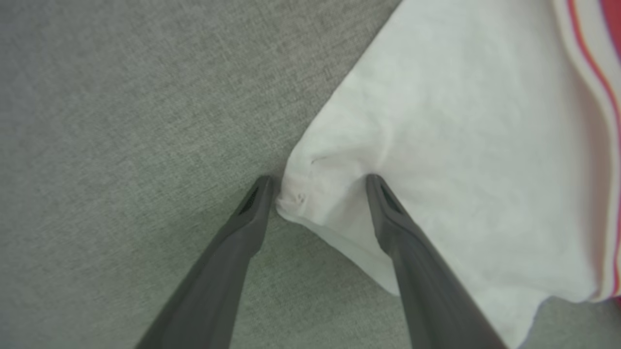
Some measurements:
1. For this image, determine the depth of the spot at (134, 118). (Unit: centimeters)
The spot at (134, 118) sits about 8.3 cm away.
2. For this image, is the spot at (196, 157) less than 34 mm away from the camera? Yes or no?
No.
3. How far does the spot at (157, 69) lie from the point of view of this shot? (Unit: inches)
I'd say 3.1 in.
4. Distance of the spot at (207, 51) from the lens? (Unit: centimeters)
I'd estimate 7.6 cm.
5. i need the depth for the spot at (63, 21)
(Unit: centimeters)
It's 7.7 cm away.
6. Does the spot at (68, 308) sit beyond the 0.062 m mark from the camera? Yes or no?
Yes.
